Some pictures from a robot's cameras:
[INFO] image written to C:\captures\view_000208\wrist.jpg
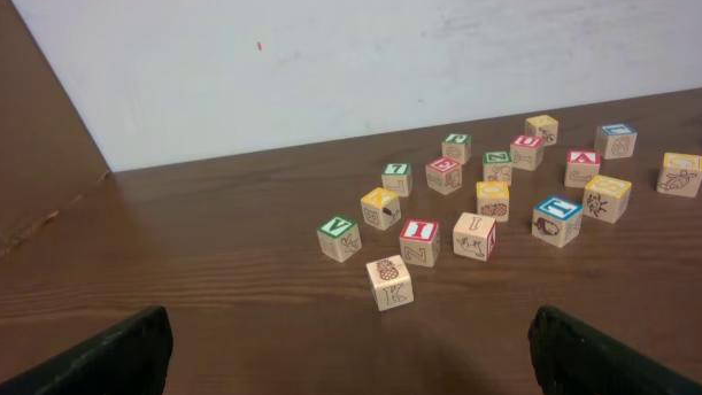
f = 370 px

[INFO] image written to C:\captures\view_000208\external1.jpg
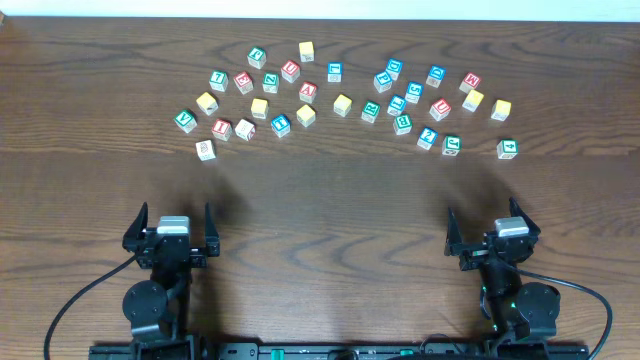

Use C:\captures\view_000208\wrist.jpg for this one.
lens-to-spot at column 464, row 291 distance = 31.1cm.
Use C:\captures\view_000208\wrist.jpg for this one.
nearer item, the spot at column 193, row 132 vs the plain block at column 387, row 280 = The plain block at column 387, row 280.
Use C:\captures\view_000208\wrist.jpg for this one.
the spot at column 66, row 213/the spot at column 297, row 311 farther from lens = The spot at column 66, row 213.
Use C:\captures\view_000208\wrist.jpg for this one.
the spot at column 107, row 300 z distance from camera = 38.2cm.
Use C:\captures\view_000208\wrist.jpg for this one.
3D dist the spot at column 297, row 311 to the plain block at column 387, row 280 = 8.8cm.
